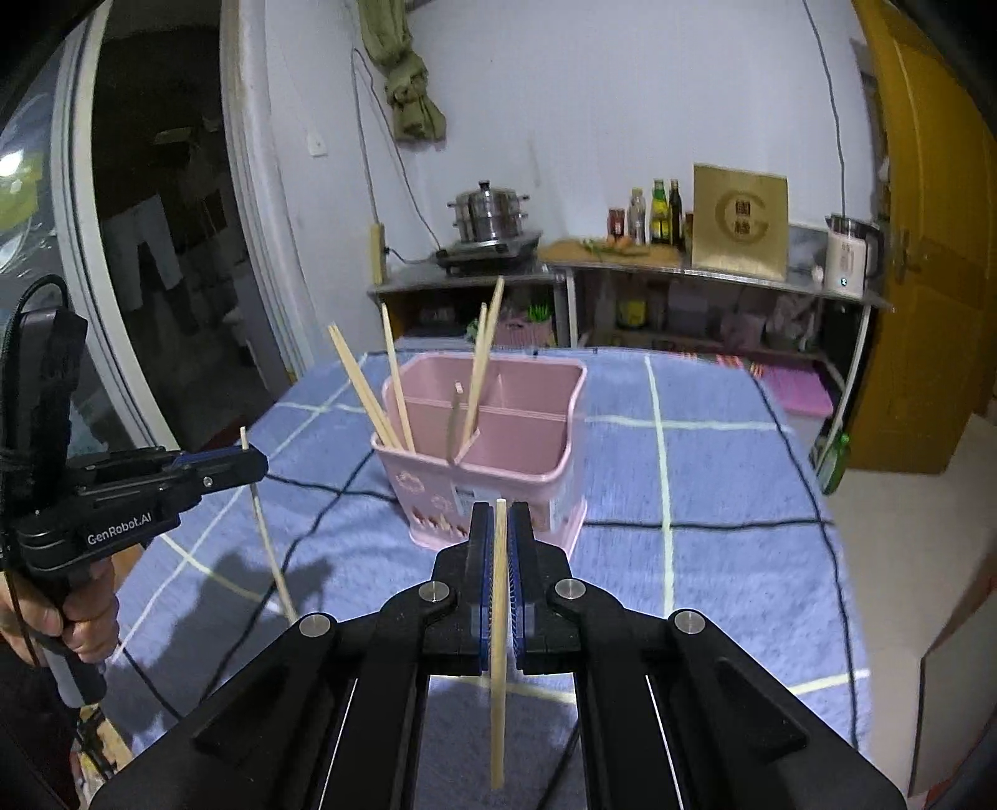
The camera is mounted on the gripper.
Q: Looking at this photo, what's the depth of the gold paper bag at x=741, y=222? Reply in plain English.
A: Roughly 31.2in.
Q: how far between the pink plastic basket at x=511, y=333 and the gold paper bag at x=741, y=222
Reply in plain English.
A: My estimate is 32.3in.
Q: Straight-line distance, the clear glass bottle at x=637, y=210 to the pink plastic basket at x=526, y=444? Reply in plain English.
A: Close to 53.6in.
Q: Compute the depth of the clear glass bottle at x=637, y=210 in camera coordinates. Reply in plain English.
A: Depth: 48.7in.
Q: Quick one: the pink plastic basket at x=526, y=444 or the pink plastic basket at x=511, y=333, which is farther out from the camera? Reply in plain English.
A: The pink plastic basket at x=511, y=333 is further away.
